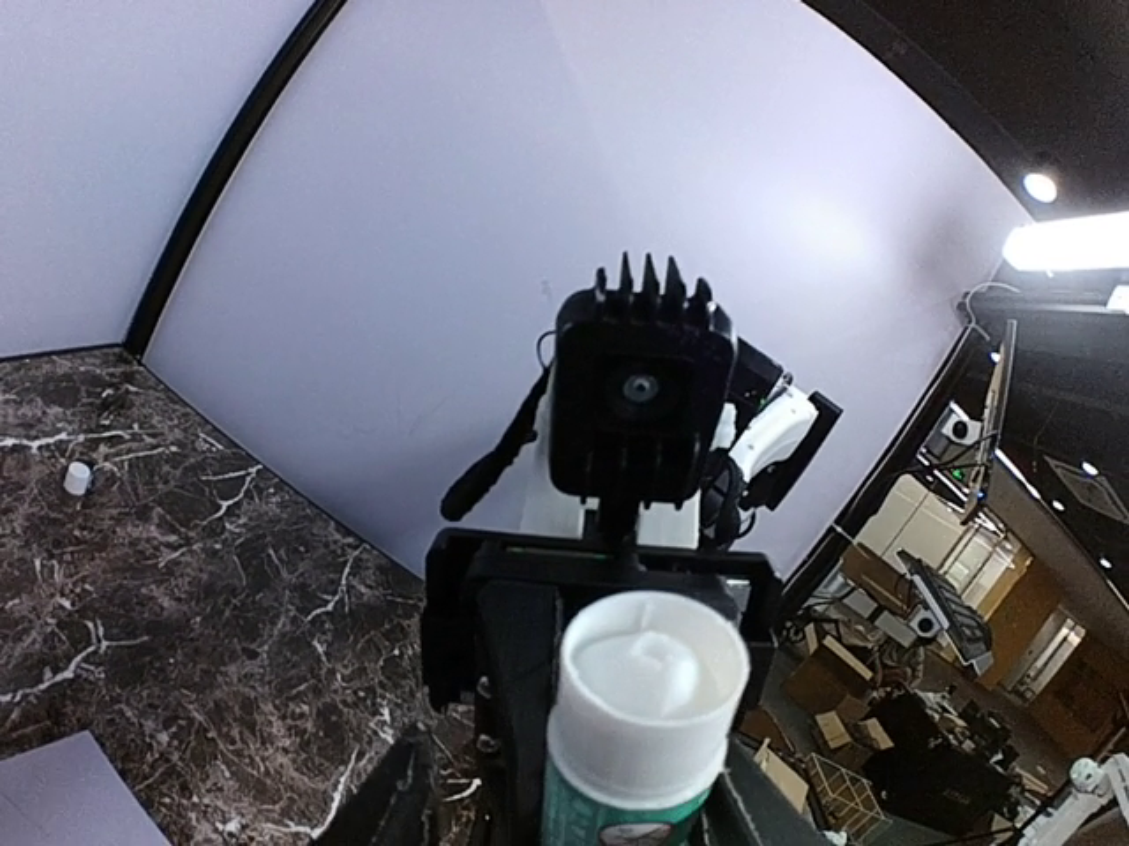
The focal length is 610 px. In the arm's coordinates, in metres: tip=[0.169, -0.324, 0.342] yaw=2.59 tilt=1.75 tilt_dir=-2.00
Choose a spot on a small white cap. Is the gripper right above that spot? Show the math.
Small white cap: pixel (653, 661)
Going straight down, the gripper lands: below the image
Offset right in the image ≈ -0.011 m
Offset up in the image ≈ -0.023 m (as if seen from straight overhead; perspective puts the point's pixel above the landing spot)
Image right, in the arm's axes = (cos(yaw), sin(yaw)) = (cos(2.59), sin(2.59)) = (-0.852, 0.524)
Image up, in the arm's axes = (-sin(yaw), cos(yaw)) = (-0.524, -0.852)
Move = offset right × image right + offset up × image up = -0.011 × (-0.852, 0.524) + (-0.023) × (-0.524, -0.852) = (0.021, 0.014) m
Target = tip + move = (0.169, -0.324) + (0.021, 0.014) = (0.190, -0.310) m
Distance to move = √(0.021² + 0.014²) = 0.025 m
Lined up (within 0.02 m)? 0.025 ≥ 0.02, so no
